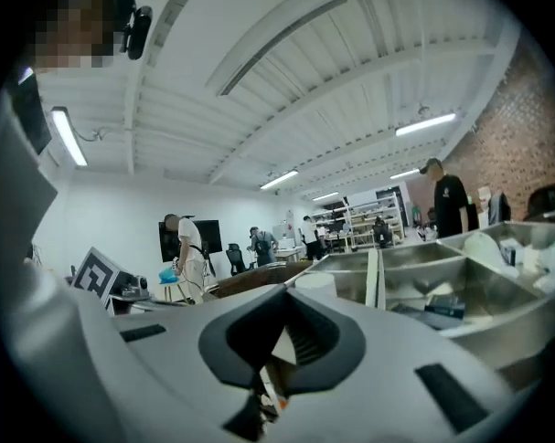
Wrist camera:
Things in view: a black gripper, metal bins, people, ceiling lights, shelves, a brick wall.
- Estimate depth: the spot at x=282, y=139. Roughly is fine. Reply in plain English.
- It's about 2.3m away.
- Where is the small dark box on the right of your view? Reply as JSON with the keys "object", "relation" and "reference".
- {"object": "small dark box", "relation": "in", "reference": "metal bin"}
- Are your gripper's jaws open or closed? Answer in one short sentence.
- My gripper's jaws are open.
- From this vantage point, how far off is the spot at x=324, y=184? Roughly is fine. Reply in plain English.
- Approximately 4.3m.
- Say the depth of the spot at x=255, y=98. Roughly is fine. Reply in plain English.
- Its depth is about 1.4m.
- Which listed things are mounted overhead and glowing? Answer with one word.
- Lights
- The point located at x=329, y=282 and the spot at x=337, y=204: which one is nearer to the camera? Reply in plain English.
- That's the point located at x=329, y=282.
